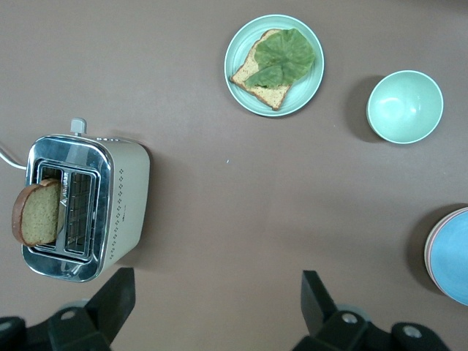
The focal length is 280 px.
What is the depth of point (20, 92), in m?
0.640
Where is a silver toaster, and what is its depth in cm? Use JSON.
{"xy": [103, 172], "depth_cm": 46.4}
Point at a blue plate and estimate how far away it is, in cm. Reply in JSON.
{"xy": [304, 88], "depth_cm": 57.8}
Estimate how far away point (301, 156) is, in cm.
60.1
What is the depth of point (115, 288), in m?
0.127
